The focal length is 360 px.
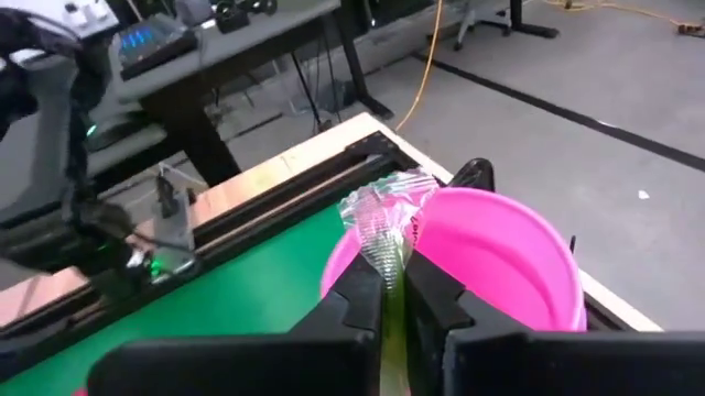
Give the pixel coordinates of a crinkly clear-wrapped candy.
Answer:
[383,220]

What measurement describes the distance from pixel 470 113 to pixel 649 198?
3.264 feet

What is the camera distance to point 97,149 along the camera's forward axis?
0.637 metres

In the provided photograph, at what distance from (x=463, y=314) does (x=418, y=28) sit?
11.775ft

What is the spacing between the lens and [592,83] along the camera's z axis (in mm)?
2009

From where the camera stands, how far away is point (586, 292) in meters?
0.282

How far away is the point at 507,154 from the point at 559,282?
5.530 feet

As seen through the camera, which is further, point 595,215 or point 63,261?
point 595,215

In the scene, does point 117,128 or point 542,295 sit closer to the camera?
point 542,295

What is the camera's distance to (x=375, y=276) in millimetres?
82

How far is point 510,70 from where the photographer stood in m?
2.349

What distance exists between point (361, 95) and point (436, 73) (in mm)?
574

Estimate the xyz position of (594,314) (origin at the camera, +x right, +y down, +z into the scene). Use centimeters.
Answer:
(18.1, 8.9, 27.1)

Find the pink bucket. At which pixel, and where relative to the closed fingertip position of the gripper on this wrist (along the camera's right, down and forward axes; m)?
(501, 248), offset (0.094, 0.018, 0.152)

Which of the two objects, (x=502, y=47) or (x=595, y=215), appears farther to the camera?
(x=502, y=47)

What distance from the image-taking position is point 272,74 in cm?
326.1

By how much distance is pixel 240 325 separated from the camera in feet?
1.207

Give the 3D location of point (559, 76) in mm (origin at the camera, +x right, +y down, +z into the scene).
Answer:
(1214, -740, 2147)

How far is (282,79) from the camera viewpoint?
3171 mm
